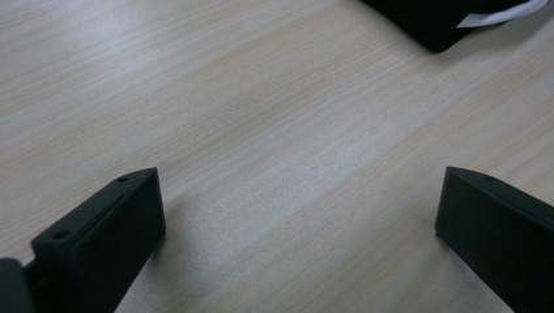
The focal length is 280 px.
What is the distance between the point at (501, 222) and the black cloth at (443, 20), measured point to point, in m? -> 0.109
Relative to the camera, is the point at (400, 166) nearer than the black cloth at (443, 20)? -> Yes
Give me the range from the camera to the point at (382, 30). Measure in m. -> 0.143
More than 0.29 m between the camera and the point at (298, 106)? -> No
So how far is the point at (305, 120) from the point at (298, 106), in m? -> 0.008
